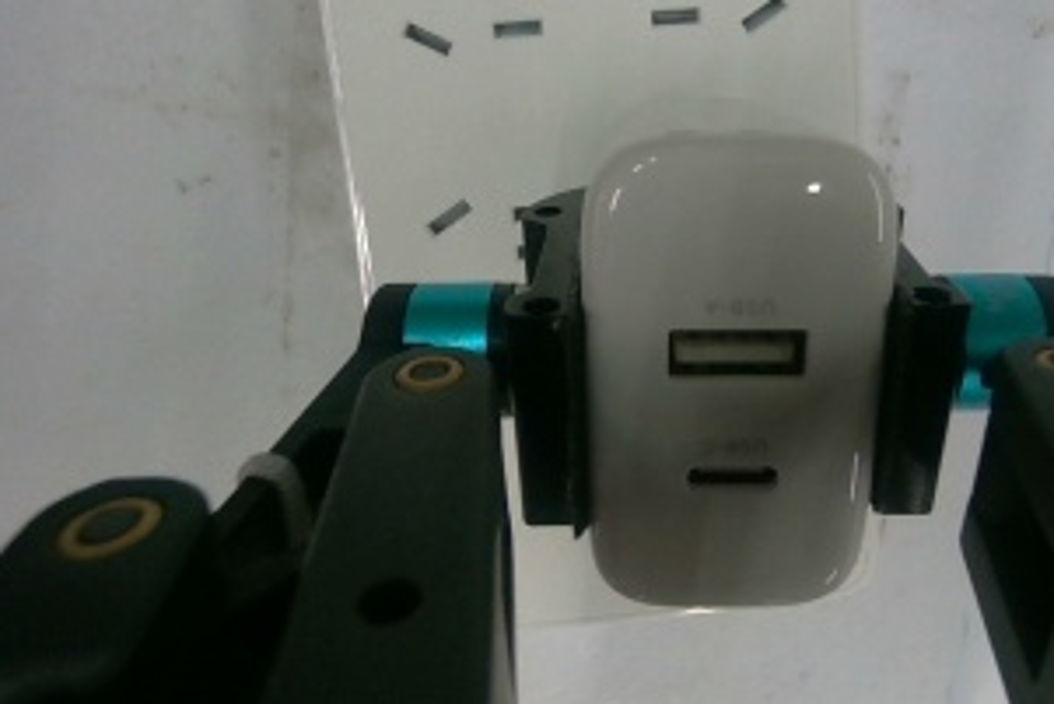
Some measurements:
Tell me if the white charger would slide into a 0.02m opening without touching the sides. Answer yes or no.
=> no
